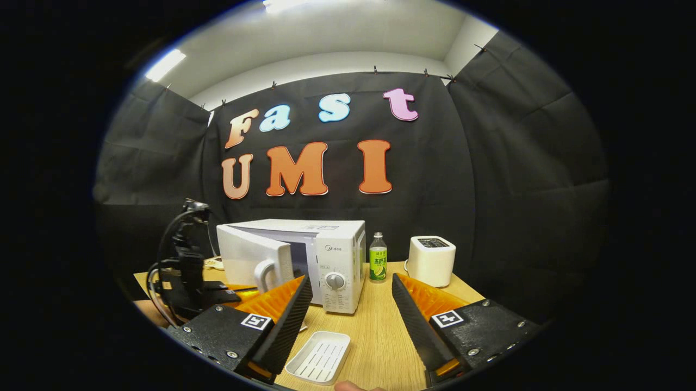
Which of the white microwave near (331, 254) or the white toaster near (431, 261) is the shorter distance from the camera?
The white microwave.
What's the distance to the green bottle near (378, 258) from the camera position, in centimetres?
53.5 centimeters.
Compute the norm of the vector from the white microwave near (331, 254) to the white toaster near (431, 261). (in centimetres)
29.1 centimeters.
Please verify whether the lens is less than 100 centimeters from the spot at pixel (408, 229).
Yep.
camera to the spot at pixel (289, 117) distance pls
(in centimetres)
85.8 centimeters.
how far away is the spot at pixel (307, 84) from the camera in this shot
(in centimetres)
86.0 centimeters.
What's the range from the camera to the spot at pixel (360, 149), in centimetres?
80.0 centimeters.
